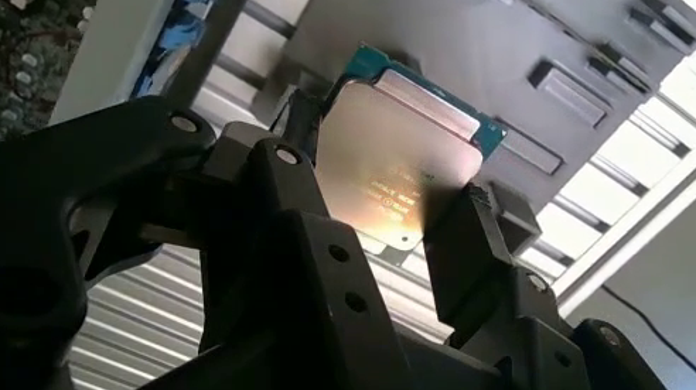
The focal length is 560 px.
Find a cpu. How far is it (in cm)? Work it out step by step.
Location: (403, 167)
Opposite edges: (321, 112), (451, 188)
Apparent size = √((451 - 321)² + (188 - 112)²) = 151 px
Actual size ≈ 3.8 cm
Depth = focal length · actual size / apparent size = 560 · 3.8 / 151 = 14.1 cm
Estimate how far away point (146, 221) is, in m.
0.099
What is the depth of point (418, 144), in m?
0.138
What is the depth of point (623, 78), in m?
0.339
